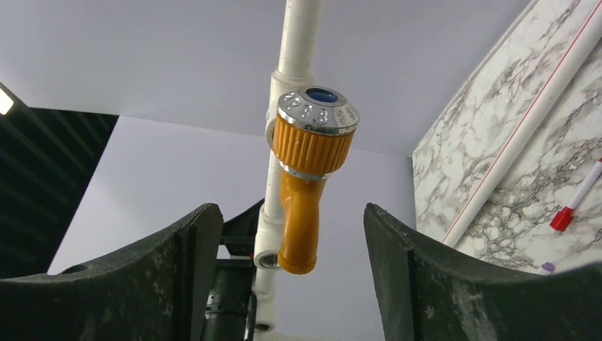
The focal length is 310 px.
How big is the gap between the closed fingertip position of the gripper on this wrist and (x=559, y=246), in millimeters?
436

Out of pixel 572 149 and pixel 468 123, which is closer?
pixel 572 149

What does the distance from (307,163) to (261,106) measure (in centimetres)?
74.8

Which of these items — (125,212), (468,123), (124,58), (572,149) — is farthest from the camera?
(125,212)

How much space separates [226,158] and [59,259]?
0.48m

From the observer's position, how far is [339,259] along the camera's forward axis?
0.82m

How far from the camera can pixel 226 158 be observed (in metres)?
0.93

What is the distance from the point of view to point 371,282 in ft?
2.65

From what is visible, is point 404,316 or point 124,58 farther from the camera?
point 124,58

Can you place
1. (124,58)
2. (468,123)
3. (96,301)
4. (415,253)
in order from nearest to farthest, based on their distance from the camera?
(96,301)
(415,253)
(468,123)
(124,58)

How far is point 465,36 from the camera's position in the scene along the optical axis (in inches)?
23.74

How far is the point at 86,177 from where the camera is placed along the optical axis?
2.62 metres

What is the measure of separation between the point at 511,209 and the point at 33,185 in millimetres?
2728

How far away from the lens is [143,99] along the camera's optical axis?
0.87 meters

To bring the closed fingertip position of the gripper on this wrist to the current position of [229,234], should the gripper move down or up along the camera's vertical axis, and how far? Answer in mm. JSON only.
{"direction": "down", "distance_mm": 63}

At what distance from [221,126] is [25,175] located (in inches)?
76.11

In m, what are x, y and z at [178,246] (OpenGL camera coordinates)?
(-0.040, -0.024, -0.099)

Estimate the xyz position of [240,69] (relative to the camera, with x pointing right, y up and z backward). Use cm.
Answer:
(-15.1, 24.9, -74.3)

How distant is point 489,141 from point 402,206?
0.38 m

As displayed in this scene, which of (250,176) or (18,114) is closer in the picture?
(250,176)

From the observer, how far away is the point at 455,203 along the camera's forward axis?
2.188ft

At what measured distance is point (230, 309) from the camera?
0.38 meters

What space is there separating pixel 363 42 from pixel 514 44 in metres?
0.28

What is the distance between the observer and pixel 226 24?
63.9 centimetres

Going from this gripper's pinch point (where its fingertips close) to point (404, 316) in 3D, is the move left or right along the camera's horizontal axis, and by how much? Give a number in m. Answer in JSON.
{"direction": "right", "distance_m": 0.035}

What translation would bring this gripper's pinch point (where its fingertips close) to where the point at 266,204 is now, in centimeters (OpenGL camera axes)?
(-3.2, -1.4, -16.5)

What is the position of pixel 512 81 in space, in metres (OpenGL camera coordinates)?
(0.375, 0.163, -0.546)
